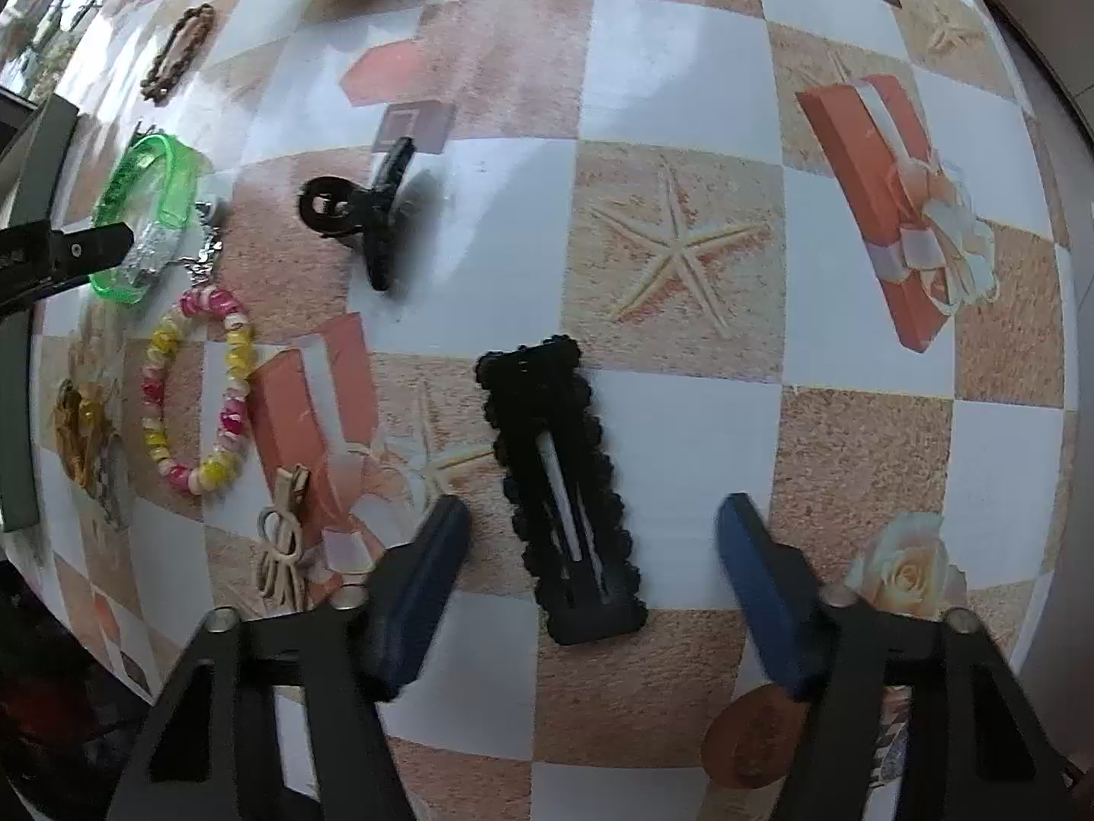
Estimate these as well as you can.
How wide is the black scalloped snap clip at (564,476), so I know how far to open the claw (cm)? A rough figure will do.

3 centimetres

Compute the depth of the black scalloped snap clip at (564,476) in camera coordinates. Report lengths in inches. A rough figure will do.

5 inches

